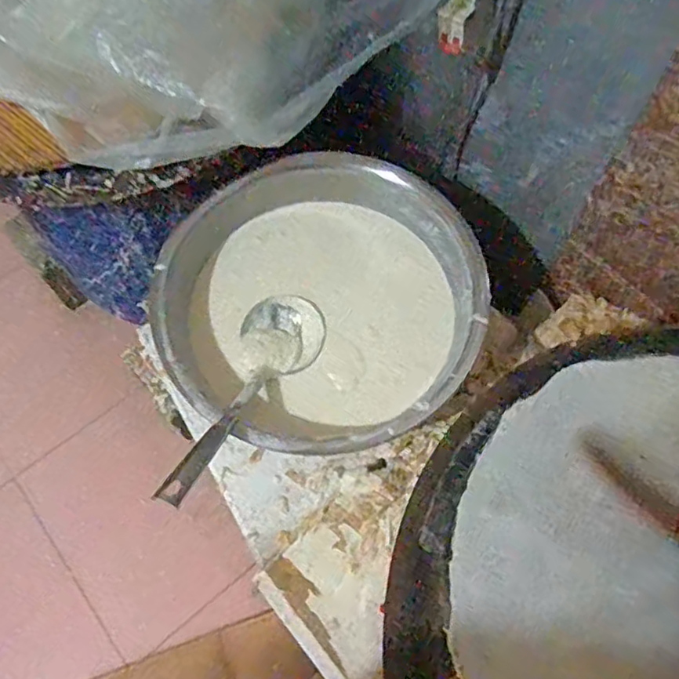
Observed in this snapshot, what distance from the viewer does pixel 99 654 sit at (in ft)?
3.599

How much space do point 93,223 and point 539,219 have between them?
1.986 ft

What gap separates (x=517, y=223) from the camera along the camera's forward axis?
864 mm

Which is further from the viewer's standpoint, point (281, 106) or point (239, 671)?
point (239, 671)

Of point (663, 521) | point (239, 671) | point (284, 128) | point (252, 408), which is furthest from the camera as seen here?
point (239, 671)

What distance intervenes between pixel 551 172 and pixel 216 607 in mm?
962

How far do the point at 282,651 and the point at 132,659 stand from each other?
0.905ft

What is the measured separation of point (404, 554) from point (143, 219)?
0.559m

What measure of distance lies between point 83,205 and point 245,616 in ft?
2.645

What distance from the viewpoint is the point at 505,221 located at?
2.853 feet

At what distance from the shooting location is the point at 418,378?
735 mm

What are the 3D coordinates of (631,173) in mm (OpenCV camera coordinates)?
(341, -193, 699)

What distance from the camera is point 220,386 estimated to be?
2.866ft

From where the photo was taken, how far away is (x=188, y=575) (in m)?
1.162

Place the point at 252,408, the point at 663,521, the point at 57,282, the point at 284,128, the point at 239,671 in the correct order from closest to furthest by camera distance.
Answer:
the point at 663,521
the point at 252,408
the point at 284,128
the point at 57,282
the point at 239,671

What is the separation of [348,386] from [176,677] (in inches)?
28.87

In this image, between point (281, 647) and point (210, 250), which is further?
point (281, 647)

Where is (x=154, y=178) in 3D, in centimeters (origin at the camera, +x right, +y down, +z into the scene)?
(-22.4, -19.5, 72.5)

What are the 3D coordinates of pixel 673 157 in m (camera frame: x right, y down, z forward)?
(0.357, -0.195, 0.640)

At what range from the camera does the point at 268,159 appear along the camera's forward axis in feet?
2.580

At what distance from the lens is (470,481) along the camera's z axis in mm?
485

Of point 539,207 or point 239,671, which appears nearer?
point 539,207

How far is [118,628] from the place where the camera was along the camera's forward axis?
1114 millimetres
